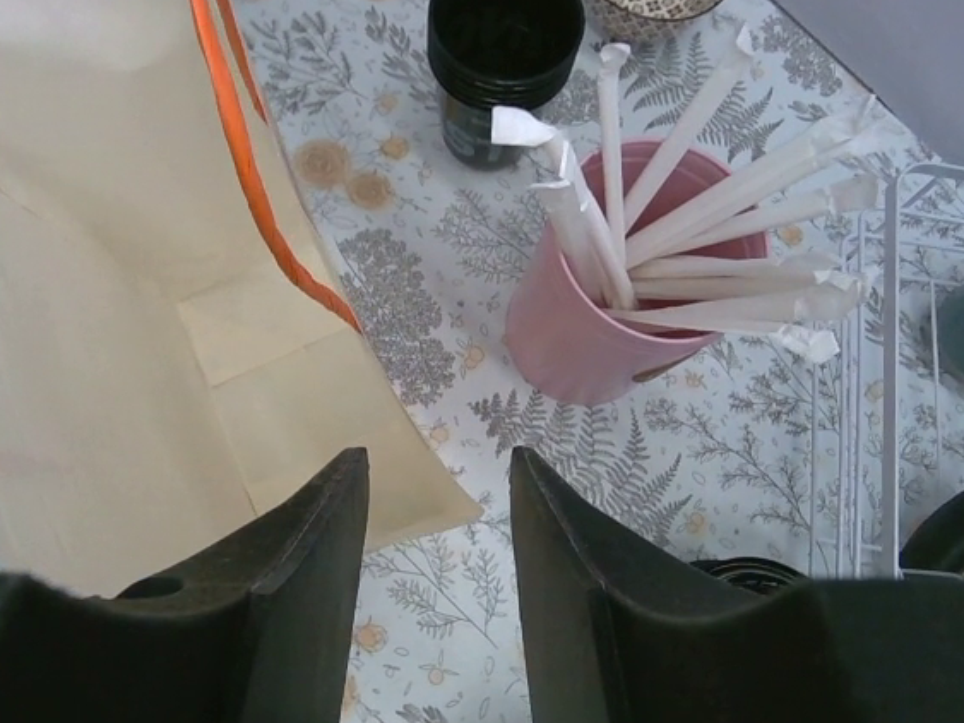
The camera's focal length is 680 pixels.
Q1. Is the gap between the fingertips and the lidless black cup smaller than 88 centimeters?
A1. yes

